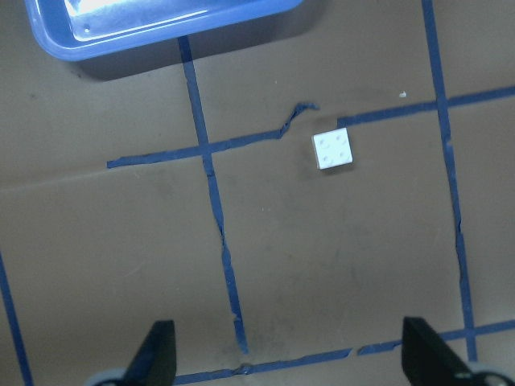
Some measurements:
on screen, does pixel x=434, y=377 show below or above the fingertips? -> below
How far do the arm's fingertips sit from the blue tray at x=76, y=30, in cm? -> 35.5 cm
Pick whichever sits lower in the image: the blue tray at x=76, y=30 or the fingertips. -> the fingertips
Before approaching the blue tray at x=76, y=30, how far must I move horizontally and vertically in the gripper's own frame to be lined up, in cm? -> left 19.2 cm and up 19.4 cm
